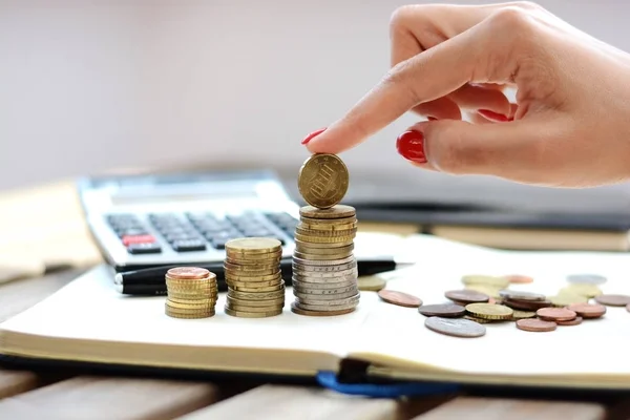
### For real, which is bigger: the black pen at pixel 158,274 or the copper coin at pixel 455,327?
the black pen

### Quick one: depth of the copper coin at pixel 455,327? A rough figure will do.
57 cm

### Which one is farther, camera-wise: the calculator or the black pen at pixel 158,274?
the calculator

